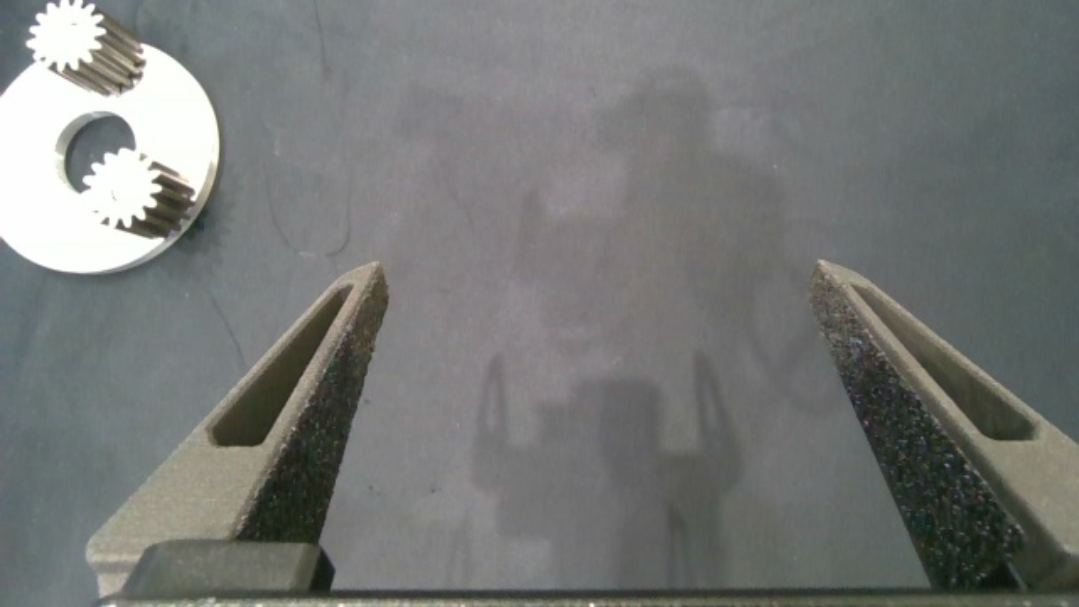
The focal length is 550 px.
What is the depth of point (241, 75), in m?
0.324
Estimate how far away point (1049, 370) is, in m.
0.267
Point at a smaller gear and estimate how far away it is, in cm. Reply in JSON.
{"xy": [137, 193], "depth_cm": 27.7}
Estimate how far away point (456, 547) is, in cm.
27.8
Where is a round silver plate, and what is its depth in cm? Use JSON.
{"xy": [51, 228], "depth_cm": 31.0}
